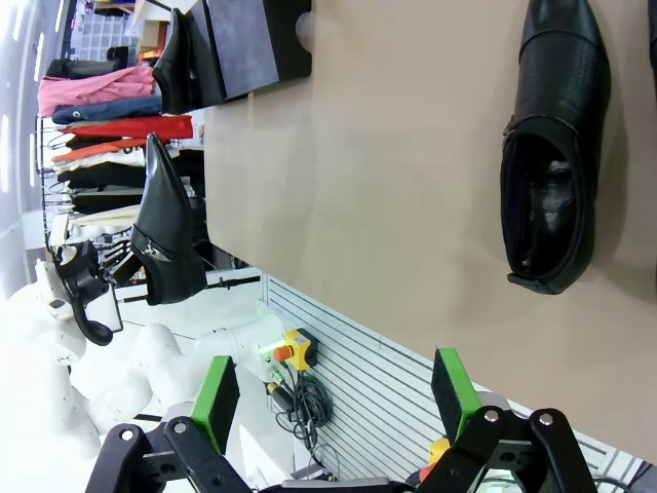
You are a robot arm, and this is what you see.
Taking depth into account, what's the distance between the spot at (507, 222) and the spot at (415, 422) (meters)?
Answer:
approx 0.540 m
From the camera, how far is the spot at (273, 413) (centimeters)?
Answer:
It's about 117.6 cm away.
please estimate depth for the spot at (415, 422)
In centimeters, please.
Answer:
Somewhere near 66.8 cm.
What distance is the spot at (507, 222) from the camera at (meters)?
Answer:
That's 0.263 m.
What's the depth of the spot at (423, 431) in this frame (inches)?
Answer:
It's roughly 25.7 in from the lens.
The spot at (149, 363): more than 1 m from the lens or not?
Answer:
no
